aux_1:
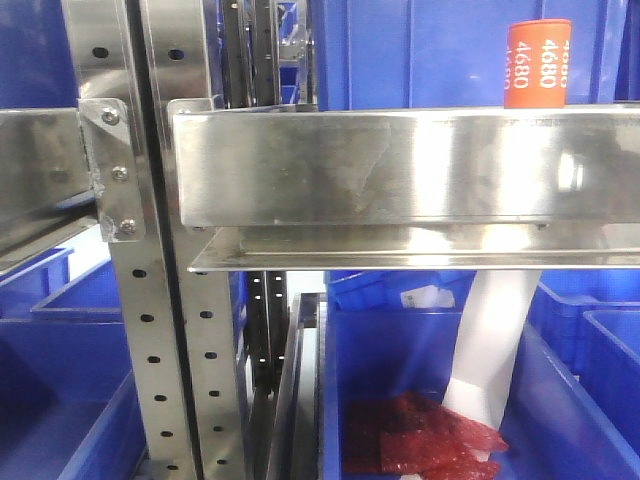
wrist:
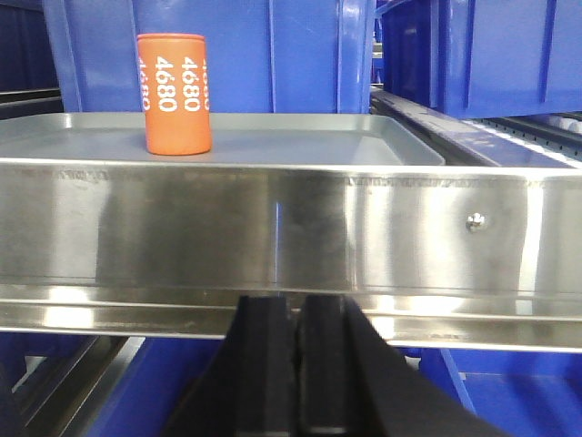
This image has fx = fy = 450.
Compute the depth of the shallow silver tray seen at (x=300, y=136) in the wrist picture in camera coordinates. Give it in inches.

It's roughly 16.4 inches from the lens.

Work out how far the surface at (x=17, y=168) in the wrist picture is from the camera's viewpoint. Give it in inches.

Around 8.5 inches.

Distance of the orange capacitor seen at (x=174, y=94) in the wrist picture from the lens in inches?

I'd say 12.0 inches.

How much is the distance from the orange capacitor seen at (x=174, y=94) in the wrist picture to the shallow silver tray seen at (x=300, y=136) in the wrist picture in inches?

Somewhere around 5.6 inches.

